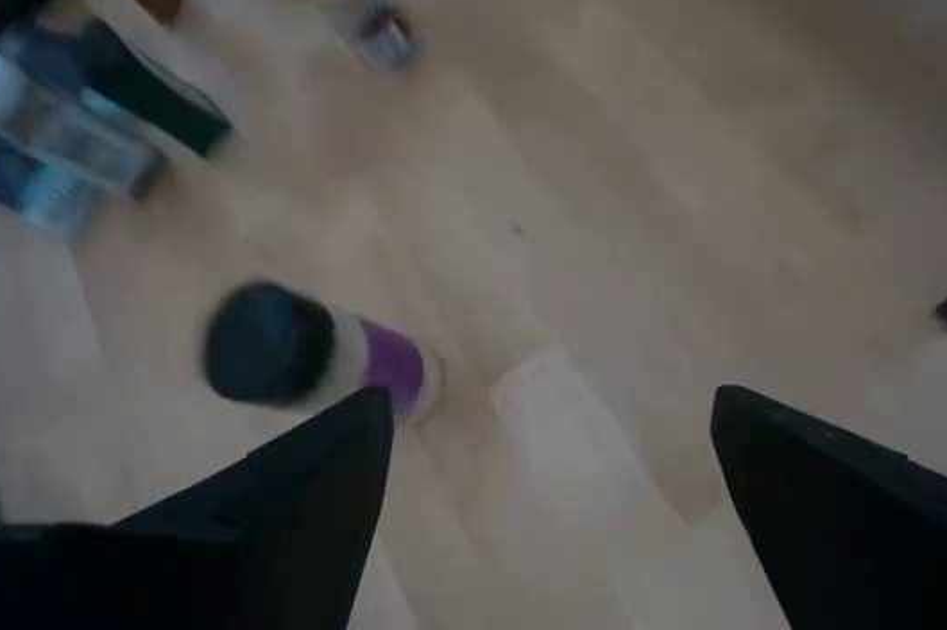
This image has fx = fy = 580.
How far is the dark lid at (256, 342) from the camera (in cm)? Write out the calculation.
Physical size ≈ 4.5 cm
Edge pixels: (210, 322), (322, 373)
Size in the image = sqrt((322 - 210)^2 + (373 - 322)^2) = 123 px
Depth = focal length * physical size / size in the image = 580 * 4.5 / 123 = 21.2 cm
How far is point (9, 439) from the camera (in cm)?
40.1
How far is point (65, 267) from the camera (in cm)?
42.6
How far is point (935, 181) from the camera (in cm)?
23.8
